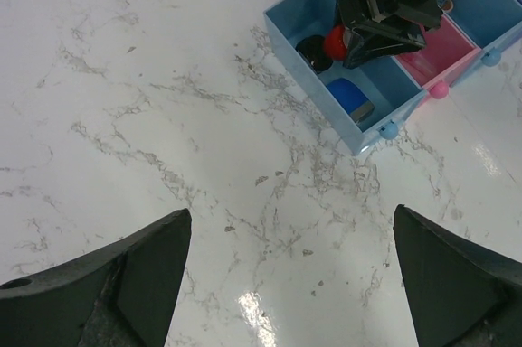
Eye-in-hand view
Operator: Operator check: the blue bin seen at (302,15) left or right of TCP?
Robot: Right
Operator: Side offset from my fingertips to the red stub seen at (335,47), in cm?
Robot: Right 4.1 centimetres
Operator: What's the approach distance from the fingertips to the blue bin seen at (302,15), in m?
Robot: 0.315 metres
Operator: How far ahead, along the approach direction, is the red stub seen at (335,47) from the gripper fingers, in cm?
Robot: 23.2 centimetres
